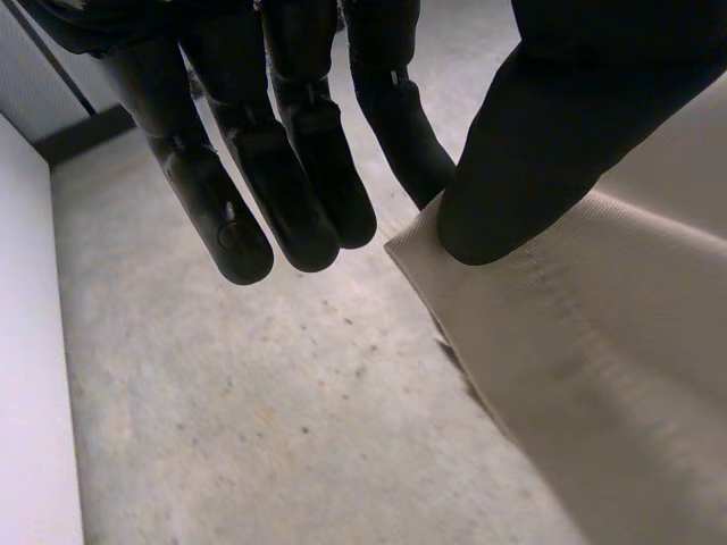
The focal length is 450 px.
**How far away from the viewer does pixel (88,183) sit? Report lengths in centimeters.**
About 108.5 centimeters.

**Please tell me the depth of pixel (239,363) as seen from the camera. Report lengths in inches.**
About 26.2 inches.

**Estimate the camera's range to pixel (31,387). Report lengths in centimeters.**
About 62.4 centimeters.

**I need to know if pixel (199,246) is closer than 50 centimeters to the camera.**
Nope.

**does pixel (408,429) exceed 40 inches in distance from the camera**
Nope.

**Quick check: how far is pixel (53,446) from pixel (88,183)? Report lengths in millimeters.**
About 715 millimeters.

